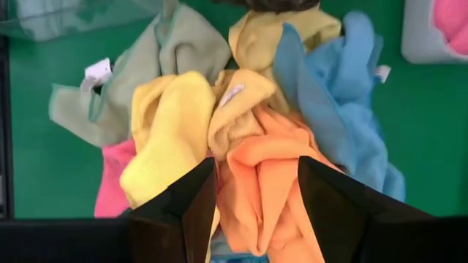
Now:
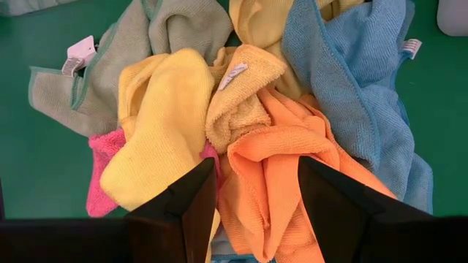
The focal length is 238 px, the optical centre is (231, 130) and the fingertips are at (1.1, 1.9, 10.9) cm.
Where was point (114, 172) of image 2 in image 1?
[132, 173]
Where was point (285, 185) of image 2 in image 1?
[276, 186]
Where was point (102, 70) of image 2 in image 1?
[116, 88]
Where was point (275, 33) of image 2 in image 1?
[267, 60]
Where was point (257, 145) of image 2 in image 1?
[252, 152]
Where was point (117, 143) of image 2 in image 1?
[127, 151]
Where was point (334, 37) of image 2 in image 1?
[316, 64]
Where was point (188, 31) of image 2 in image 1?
[193, 57]
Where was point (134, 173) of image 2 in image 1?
[148, 176]
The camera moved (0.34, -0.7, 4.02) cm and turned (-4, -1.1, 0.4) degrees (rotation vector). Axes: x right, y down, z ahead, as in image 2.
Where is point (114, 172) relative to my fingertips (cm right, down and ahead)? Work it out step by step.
Match in image 1: (132, 173)
Lens distortion: small
With the camera's turn undone = (132, 173) rotated by (4, 1.1, -0.4) degrees = (139, 156)
Shift in x = 139 - 114 = 25 px
Pixels from centre = 139 - 231 = -92 px
Depth = (focal length · move right - pixels from centre · move ahead) / shift = (238 · 0.34 - (-92) · 4.02) / 25 = (80.92 - (-369.84)) / 25 = 450.76 / 25 = 18.0 cm
Right of the camera = (x - centre x) · depth / focal length = (114 - 231) · 18.0 / 238 = -8.8 cm
Down from the camera = (y - centre y) · depth / focal length = (172 - 130) · 18.0 / 238 = 3.2 cm
Offset = (right, down, depth) - fingertips = (-8.8, 3.2, 18.0) - (1.1, 1.9, 10.9) = (-9.9, 1.3, 7.1) cm
Would closing now pinch that exact spot? no
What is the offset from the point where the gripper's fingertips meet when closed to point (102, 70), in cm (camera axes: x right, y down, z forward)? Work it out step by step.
Match in image 1: (116, 88)
Lens distortion: small
With the camera's turn undone = (116, 88) rotated by (4, 1.1, -0.4) degrees = (120, 72)
Shift in x = 120 - 102 = 18 px
Pixels from centre = 120 - 231 = -111 px
Depth = (focal length · move right - pixels from centre · move ahead) / shift = (238 · 0.34 - (-111) · 4.02) / 18 = (80.92 - (-446.22)) / 18 = 527.14 / 18 = 29.3 cm
Right of the camera ≈ -16.1 cm
Down from the camera ≈ -7.5 cm
Offset = (right, down, depth) - fingertips = (-16.1, -7.5, 29.3) - (1.1, 1.9, 10.9) = (-17.2, -9.4, 18.4) cm
Would closing now pinch that exact spot? no
